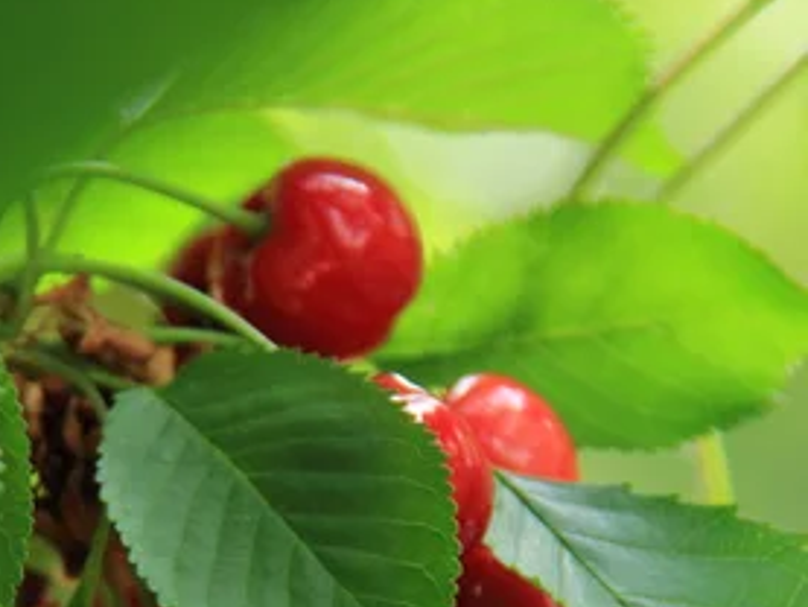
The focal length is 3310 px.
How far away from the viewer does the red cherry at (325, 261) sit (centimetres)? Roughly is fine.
40 cm
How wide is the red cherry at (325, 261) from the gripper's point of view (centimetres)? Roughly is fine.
2 cm
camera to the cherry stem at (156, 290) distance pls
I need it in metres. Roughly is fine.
0.39 m
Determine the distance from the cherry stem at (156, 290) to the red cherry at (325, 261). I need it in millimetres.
22 mm
